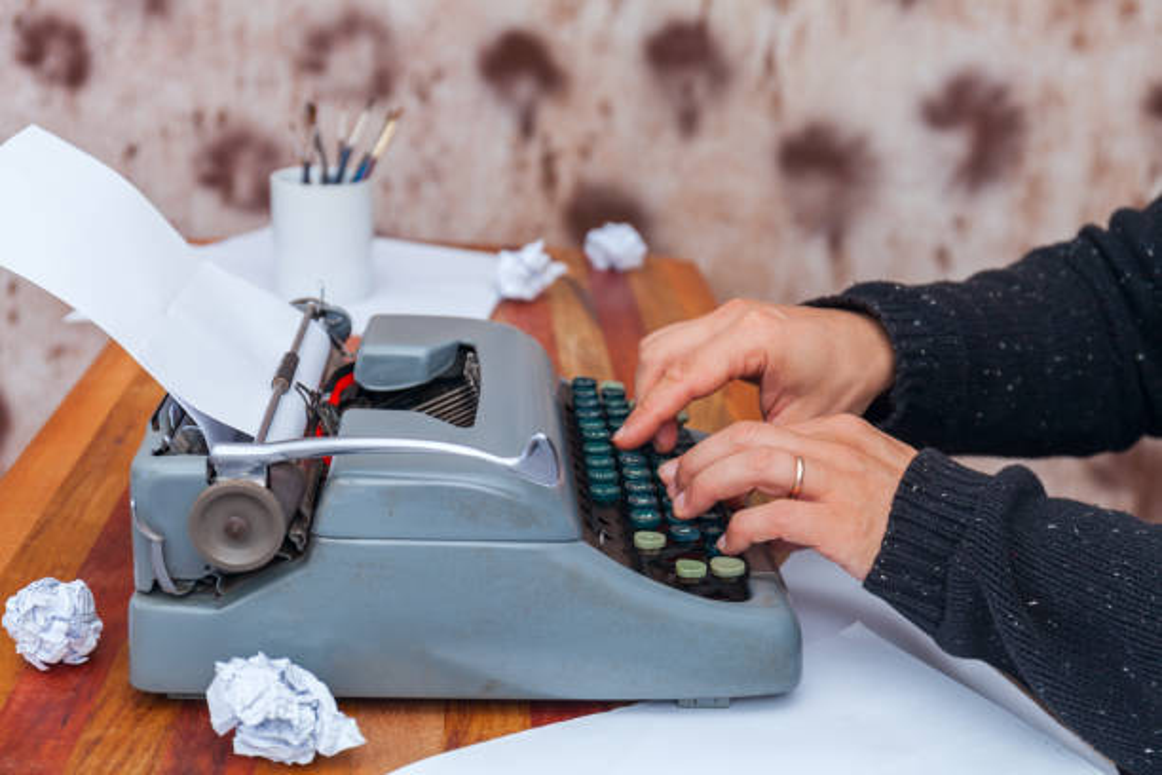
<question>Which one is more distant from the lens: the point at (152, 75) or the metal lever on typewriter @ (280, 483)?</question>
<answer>the point at (152, 75)</answer>
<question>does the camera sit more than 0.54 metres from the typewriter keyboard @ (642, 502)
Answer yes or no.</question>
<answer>yes</answer>
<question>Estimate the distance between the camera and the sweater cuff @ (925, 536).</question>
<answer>approx. 0.917 metres</answer>
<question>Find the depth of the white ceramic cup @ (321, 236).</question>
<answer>approx. 1.368 metres</answer>
